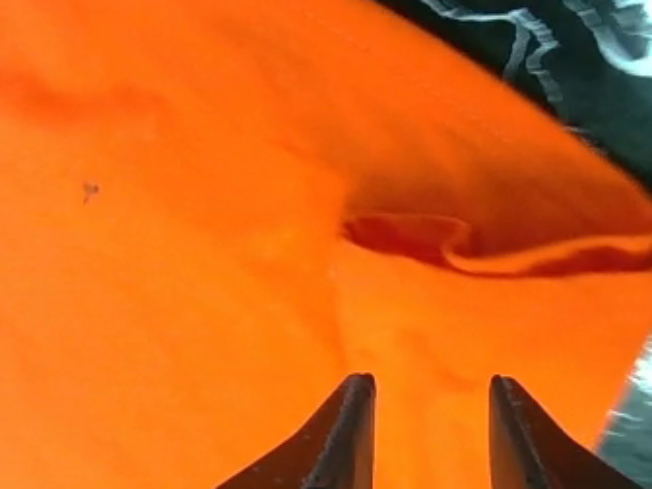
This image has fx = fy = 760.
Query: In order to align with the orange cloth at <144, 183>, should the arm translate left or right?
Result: The orange cloth at <144, 183>? left.
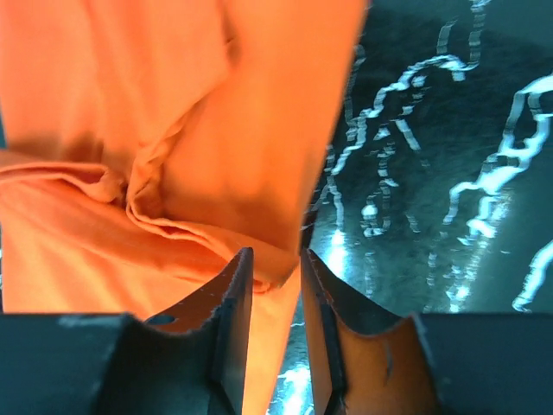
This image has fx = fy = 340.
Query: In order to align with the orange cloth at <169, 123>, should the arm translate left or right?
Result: The orange cloth at <169, 123>? left.
